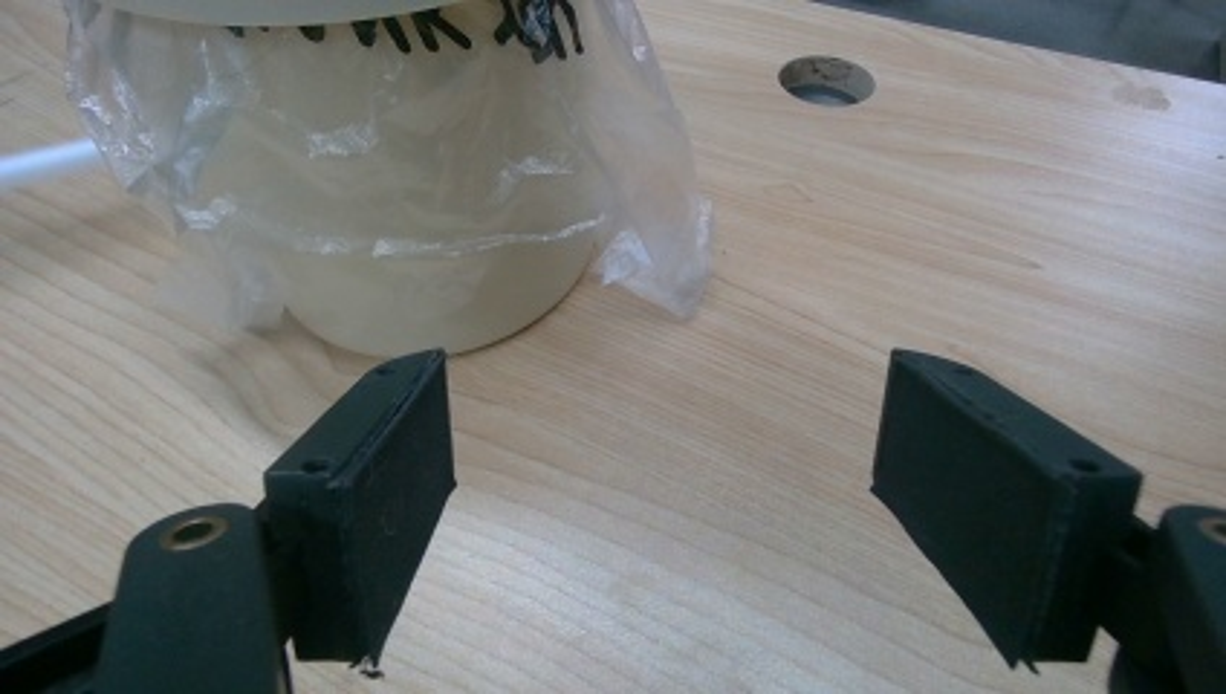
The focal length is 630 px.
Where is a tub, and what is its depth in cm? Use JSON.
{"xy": [435, 273], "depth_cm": 17.1}
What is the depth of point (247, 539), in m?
0.061
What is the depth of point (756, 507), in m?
0.186
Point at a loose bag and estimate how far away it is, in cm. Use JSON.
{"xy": [657, 218], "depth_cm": 21.0}
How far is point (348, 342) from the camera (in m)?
0.217
